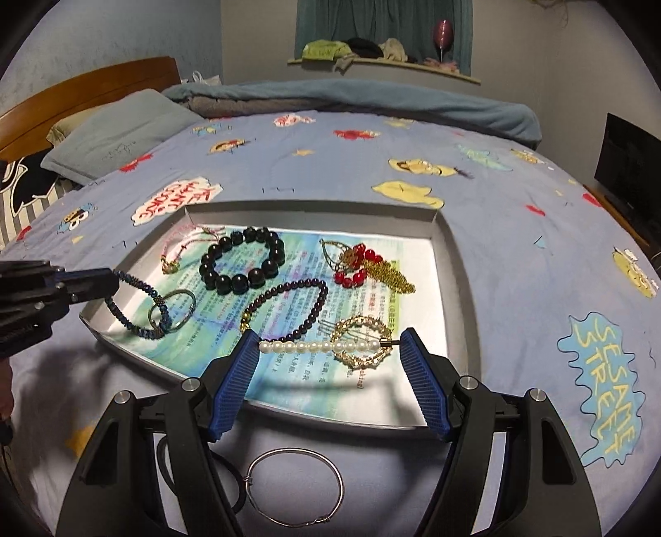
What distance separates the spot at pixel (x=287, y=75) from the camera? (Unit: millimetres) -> Maybe 1693 millimetres.
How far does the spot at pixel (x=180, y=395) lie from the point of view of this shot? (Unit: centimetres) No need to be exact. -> It's roughly 6 centimetres from the lens.
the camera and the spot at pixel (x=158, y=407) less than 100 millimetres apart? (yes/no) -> Yes
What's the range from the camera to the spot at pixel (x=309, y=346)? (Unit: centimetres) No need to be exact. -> Approximately 13 centimetres.
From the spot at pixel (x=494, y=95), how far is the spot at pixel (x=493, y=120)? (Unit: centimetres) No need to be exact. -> Straight line: 132 centimetres.
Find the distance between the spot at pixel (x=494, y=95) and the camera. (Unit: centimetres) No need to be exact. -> Maybe 141 centimetres.
